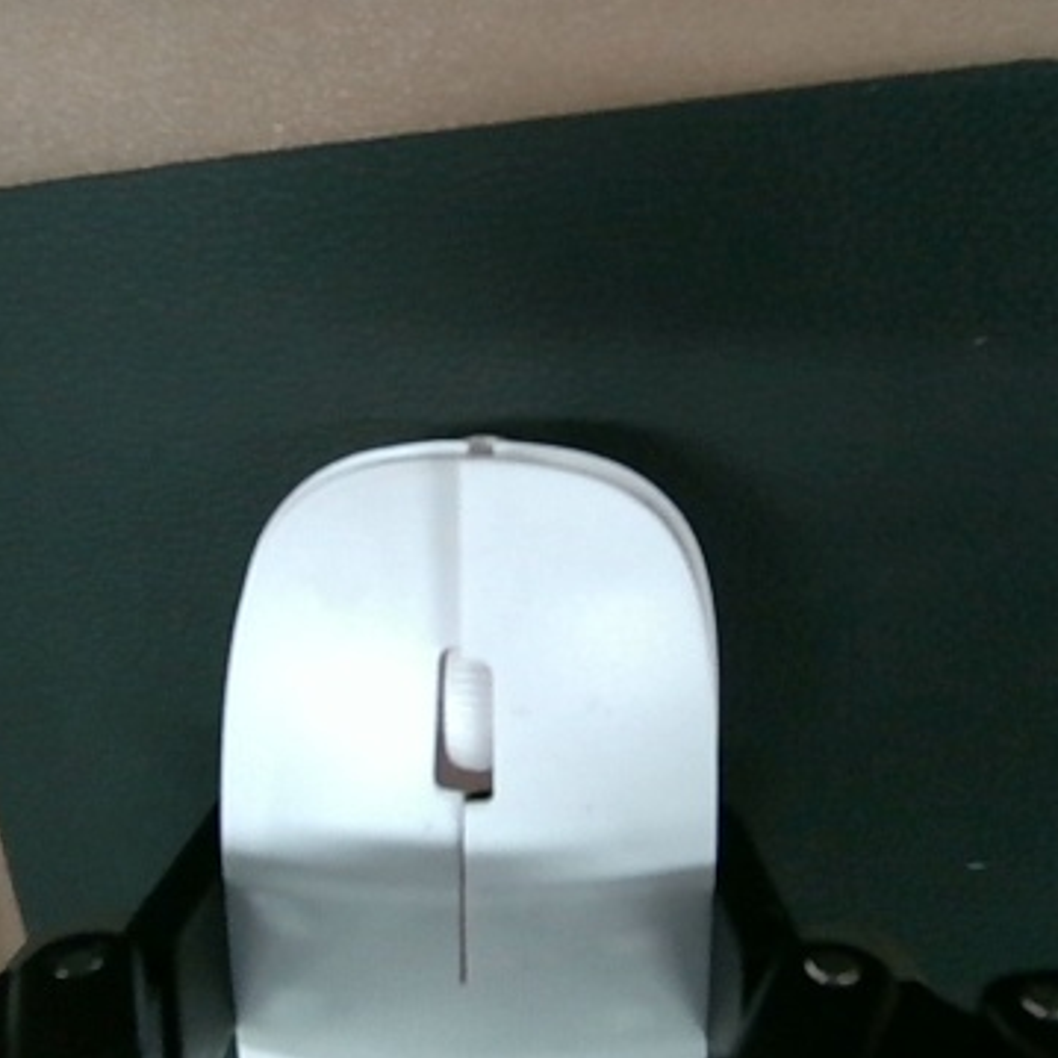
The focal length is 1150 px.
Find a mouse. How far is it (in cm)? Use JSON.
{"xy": [470, 747], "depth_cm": 12.5}
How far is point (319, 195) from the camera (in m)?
0.14
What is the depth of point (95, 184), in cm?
14.4
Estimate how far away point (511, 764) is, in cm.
12.5
